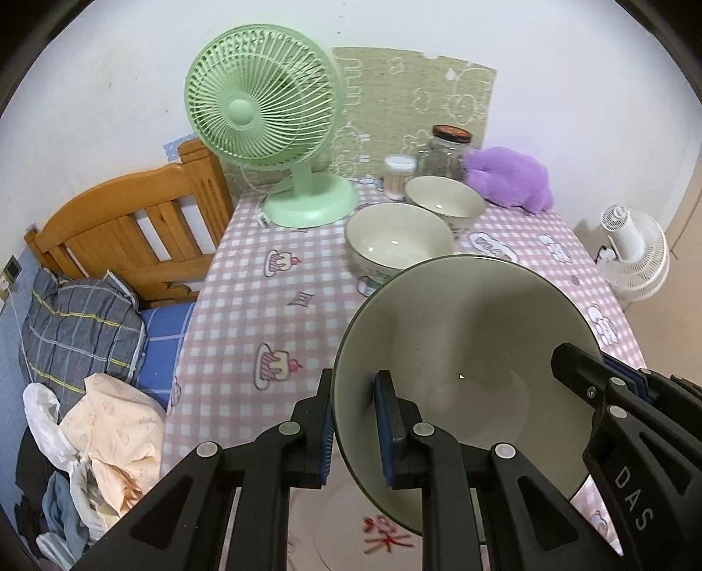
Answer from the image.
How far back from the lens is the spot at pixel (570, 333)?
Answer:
I'd estimate 0.100 m.
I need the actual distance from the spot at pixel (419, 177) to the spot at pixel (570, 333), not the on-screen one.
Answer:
Approximately 0.355 m.
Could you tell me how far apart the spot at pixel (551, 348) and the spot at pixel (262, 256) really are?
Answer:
About 0.362 m apart.
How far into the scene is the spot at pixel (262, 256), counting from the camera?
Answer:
The spot at pixel (262, 256) sits about 0.371 m away.
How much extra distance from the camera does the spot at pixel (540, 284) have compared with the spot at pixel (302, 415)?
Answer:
Just about 0.022 m.
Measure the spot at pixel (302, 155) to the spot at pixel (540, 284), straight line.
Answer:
Somewhere around 0.311 m.
